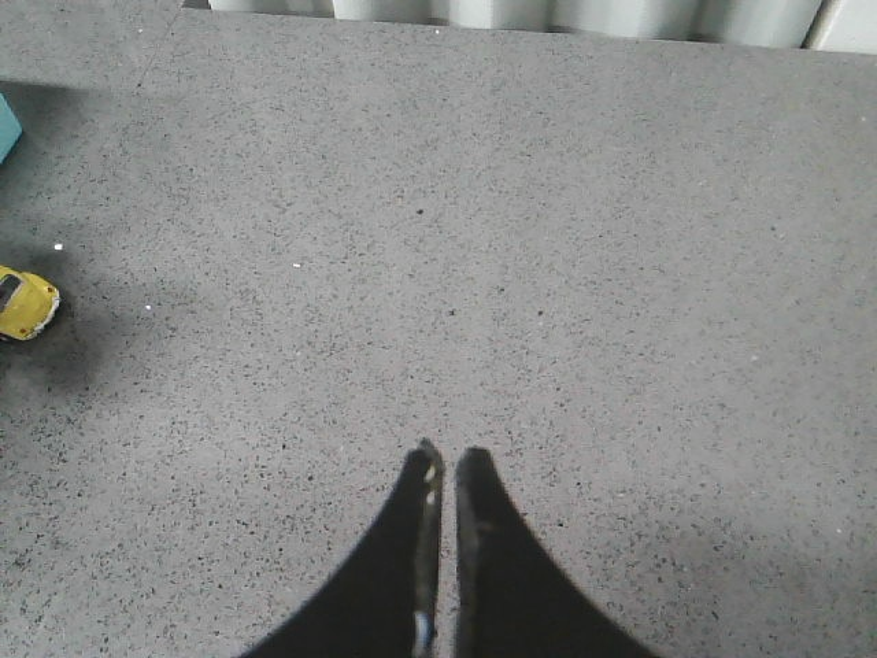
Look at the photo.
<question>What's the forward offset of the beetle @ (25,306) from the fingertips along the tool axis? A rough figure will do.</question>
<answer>32 cm</answer>
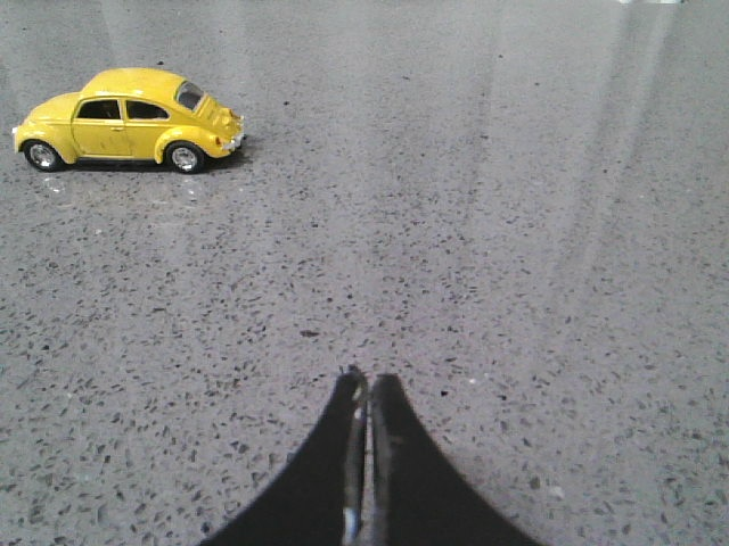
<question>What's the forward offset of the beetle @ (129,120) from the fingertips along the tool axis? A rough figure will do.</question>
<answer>18 cm</answer>
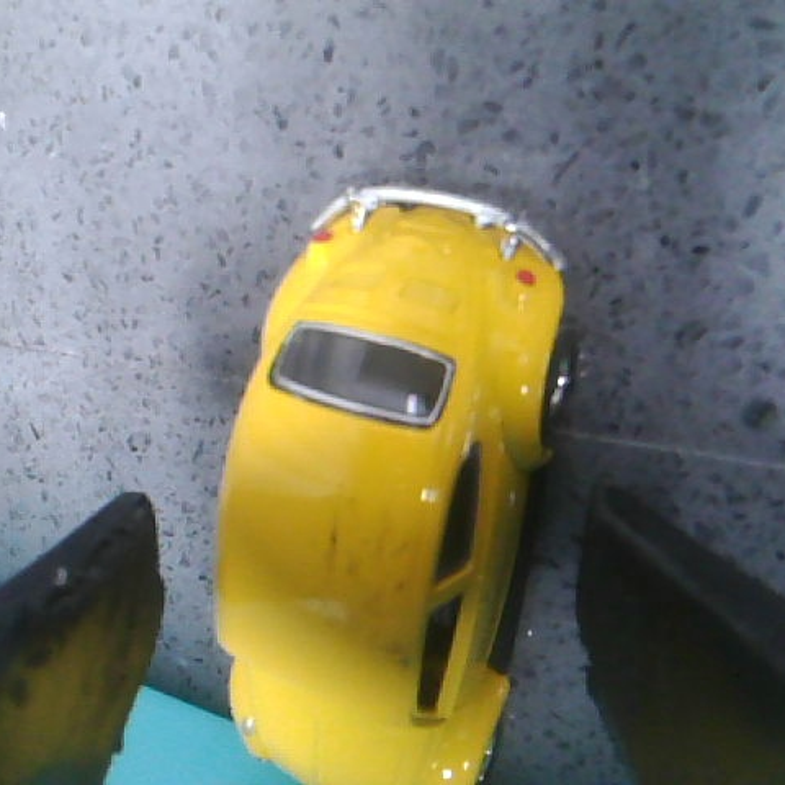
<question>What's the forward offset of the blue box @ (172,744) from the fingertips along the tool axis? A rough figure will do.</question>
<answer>3 cm</answer>
